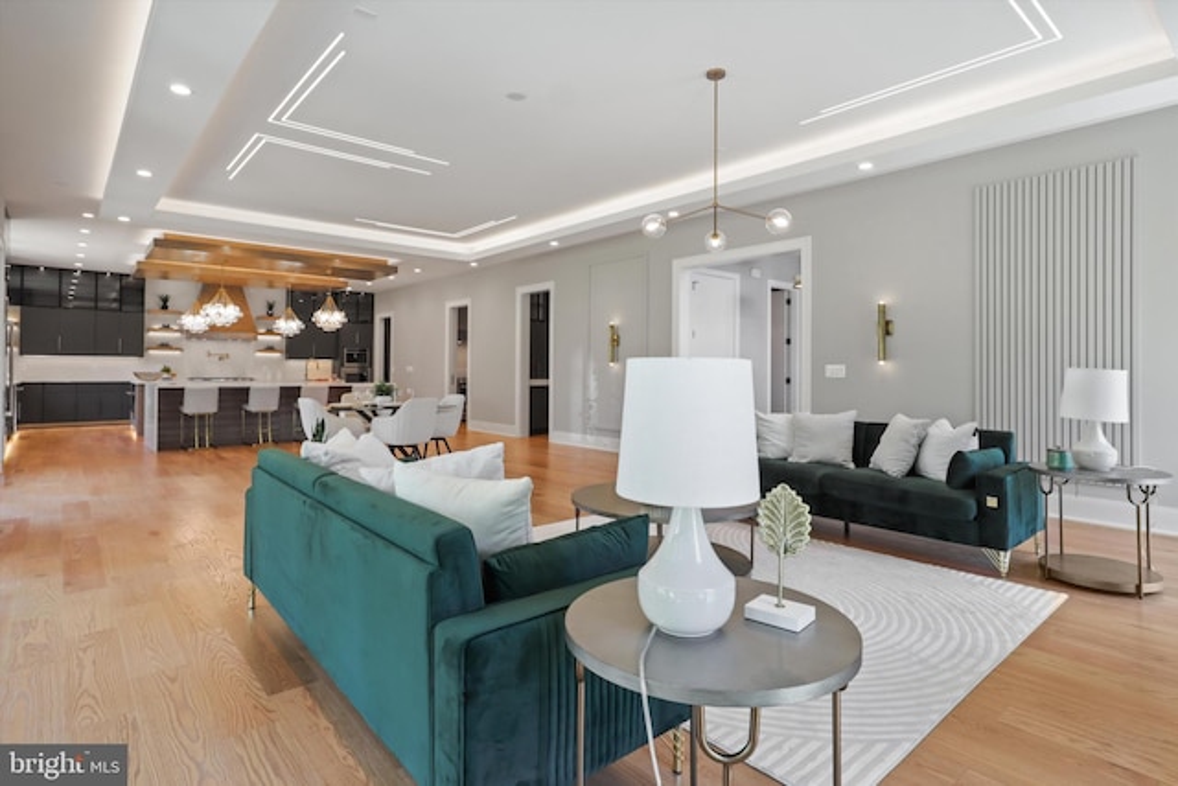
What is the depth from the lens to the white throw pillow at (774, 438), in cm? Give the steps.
Edges: (774, 412), (774, 459)
Real size across the line of sight ≈ 35.0 cm
Size in pixels = 459 − 412 = 47 px
Focal length ≈ 640 px
Depth = focal length × real size ÷ size in pixels = 640 × 35.0 ÷ 47 = 476.6 cm
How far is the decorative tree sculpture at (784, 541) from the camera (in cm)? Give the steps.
Edges: (762, 498), (785, 606)
Real size across the line of sight ≈ 24.4 cm
Size in pixels = √((785 − 762)² + (606 − 498)²) = 110 px
Depth = focal length × real size ÷ size in pixels = 640 × 24.4 ÷ 110 = 142.0 cm
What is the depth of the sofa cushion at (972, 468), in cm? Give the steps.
Edges: (947, 469), (1007, 462)
Real size across the line of sight ≈ 35.2 cm
Size in pixels = √((1007 − 947)² + (469 − 462)²) = 60 px
Depth = focal length × real size ÷ size in pixels = 640 × 35.2 ÷ 60 = 375.5 cm
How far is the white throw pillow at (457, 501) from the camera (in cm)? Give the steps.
Edges: (394, 494), (531, 509)
Real size across the line of sight ≈ 37.6 cm
Size in pixels = √((531 − 394)² + (509 − 494)²) = 138 px
Depth = focal length × real size ÷ size in pixels = 640 × 37.6 ÷ 138 = 174.4 cm
